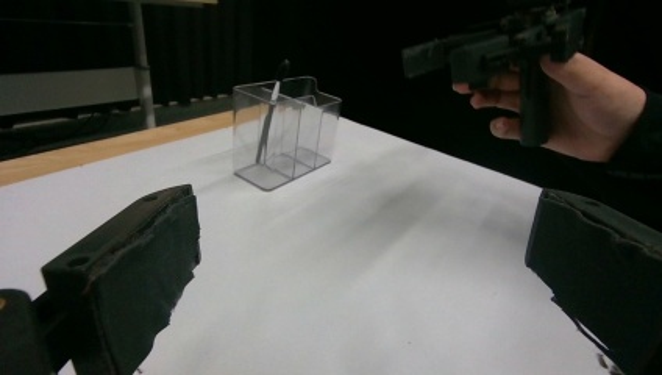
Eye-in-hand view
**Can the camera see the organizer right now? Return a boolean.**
True

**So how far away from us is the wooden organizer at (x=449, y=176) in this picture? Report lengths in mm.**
No wooden organizer in view.

